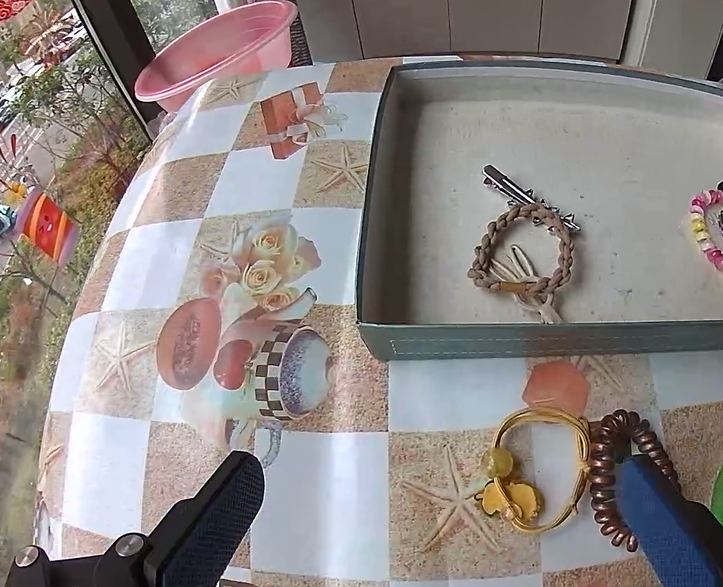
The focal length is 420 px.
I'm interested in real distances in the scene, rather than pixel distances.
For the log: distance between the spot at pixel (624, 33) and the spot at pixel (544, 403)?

145.3 centimeters

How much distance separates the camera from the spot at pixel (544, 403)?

17.0 centimeters

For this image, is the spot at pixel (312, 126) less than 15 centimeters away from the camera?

nope

